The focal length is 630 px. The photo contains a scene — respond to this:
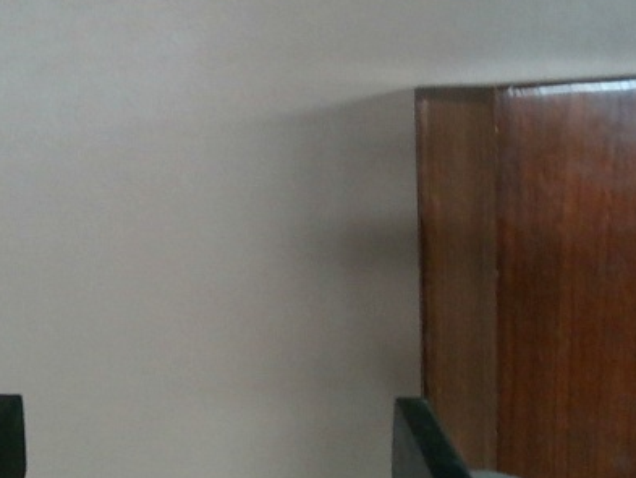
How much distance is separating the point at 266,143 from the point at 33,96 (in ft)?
0.732

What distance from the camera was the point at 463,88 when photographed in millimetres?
434

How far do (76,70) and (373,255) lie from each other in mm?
327

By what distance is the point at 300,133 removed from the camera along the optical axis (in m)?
0.578

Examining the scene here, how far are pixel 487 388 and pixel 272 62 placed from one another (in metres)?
0.326

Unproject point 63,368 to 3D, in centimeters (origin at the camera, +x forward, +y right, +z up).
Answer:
(61.5, -25.5, -13.0)

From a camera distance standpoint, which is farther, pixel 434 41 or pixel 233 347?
pixel 233 347

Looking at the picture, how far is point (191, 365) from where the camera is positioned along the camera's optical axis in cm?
62.3

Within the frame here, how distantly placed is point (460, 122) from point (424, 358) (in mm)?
265

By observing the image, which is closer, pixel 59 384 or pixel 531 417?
pixel 531 417

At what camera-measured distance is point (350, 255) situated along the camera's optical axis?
608mm

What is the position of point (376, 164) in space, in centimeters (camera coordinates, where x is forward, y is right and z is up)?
(58.9, 5.3, 7.0)

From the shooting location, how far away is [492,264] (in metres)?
0.402

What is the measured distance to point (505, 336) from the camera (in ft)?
1.334

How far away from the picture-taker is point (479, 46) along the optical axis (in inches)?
22.49

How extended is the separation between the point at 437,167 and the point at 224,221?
0.203 metres

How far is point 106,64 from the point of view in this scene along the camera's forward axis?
551mm

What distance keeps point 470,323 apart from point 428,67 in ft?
0.793

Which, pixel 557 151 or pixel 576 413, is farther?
pixel 576 413

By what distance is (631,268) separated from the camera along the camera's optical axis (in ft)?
1.319

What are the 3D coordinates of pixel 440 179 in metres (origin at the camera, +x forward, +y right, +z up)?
(0.515, 0.097, 0.049)

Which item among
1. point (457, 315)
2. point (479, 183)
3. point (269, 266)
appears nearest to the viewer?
point (479, 183)

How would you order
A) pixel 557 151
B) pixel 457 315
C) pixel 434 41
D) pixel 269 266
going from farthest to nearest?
pixel 269 266 → pixel 434 41 → pixel 457 315 → pixel 557 151
